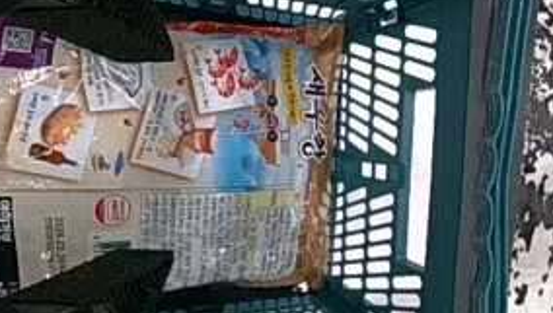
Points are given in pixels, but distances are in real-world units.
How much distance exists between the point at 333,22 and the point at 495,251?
0.165 m

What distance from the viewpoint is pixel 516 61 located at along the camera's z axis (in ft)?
0.507

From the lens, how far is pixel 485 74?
0.528ft

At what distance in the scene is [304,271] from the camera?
0.271m

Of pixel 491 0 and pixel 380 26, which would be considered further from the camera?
pixel 380 26

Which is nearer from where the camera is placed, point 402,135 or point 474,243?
point 474,243

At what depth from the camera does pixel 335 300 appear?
0.264 metres

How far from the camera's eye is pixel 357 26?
254mm

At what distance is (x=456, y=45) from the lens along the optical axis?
0.178m

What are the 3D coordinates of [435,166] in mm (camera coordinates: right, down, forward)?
(73, 4, 188)

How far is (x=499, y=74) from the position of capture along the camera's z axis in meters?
0.156

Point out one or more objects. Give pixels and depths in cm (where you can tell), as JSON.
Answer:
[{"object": "perforated crate walls", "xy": [446, 158], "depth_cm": 18.1}, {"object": "shiny snack bag", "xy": [238, 224]}]

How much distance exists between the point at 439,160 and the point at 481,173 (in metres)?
0.026

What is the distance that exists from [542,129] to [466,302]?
153.3 centimetres

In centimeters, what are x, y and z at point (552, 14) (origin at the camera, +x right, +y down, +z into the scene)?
(98.1, -50.8, 140.1)

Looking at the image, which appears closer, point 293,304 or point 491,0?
point 491,0

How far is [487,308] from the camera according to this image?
6.20 inches
